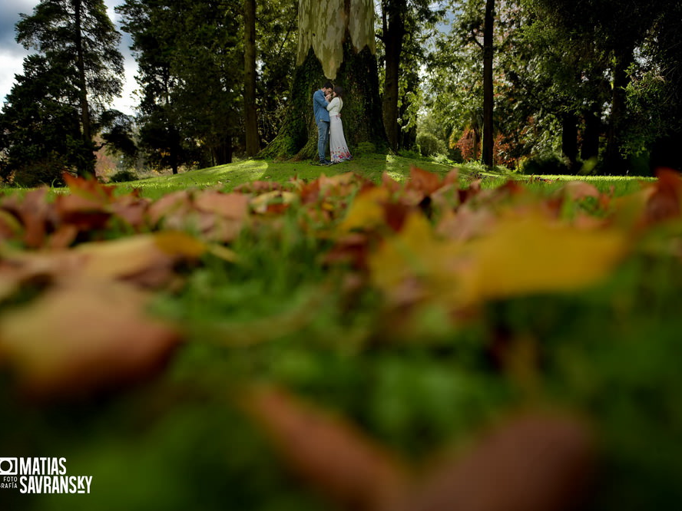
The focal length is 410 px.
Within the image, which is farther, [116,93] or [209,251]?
[116,93]

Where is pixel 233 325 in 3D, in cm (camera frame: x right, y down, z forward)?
(-13, 8, 50)

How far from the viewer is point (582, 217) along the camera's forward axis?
3.01 feet

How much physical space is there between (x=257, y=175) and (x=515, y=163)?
75.9 ft

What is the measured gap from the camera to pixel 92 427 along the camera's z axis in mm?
368

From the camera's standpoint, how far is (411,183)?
1697 mm

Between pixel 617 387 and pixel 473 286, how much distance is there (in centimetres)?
15

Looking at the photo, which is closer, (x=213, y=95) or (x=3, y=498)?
(x=3, y=498)

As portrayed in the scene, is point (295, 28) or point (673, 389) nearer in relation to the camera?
point (673, 389)

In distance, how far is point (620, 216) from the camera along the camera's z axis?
0.63 meters

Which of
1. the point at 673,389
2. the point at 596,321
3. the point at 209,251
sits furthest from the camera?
the point at 209,251

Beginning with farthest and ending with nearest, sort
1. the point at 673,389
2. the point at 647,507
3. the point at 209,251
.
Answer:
the point at 209,251 > the point at 673,389 > the point at 647,507

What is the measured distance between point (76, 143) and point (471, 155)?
32494mm

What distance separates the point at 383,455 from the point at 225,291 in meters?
0.41

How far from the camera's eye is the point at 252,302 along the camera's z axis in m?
0.62

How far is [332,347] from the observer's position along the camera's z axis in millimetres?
467

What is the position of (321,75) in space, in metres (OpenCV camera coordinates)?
(-0.41, -3.81, 8.73)

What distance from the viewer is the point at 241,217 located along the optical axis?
3.43ft

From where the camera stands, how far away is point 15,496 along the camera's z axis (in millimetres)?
351

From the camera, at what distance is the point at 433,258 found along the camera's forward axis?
54 centimetres

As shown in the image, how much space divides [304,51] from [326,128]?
1890mm

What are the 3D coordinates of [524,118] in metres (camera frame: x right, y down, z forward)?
(9.81, -7.33, 21.59)

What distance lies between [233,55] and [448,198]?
20.7 meters
